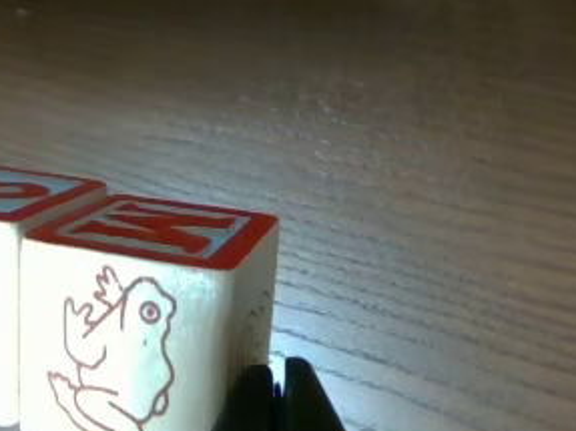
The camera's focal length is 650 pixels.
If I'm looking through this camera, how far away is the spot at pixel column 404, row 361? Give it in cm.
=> 20.7 cm
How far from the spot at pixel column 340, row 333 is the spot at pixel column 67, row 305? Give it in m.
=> 0.135 m
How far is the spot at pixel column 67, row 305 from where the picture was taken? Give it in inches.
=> 3.3 in
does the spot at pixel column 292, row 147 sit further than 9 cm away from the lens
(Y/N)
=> Y
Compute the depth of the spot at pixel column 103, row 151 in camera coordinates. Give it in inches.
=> 8.3 in
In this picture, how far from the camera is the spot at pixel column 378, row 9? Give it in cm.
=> 19.1 cm
